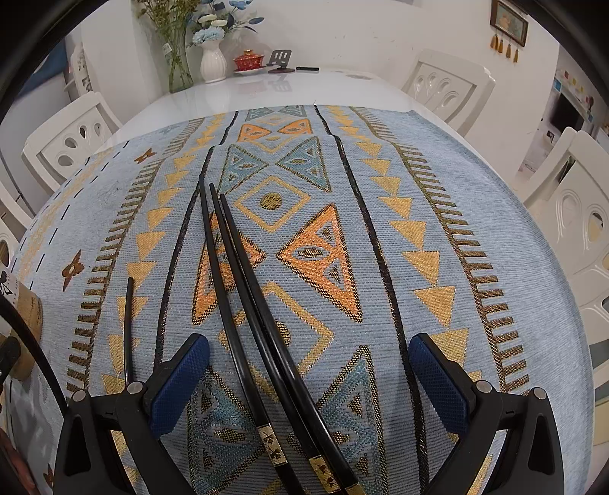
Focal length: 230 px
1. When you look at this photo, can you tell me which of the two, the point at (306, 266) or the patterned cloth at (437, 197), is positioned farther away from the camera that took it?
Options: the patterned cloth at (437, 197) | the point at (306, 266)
the patterned cloth at (437, 197)
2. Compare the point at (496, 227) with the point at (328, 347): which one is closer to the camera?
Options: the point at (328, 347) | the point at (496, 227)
the point at (328, 347)
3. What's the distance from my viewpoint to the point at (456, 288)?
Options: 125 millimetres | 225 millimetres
125 millimetres
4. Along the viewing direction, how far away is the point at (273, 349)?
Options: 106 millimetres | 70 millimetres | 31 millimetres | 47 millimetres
106 millimetres
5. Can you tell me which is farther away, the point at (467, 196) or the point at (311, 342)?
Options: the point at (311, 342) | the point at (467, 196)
the point at (467, 196)
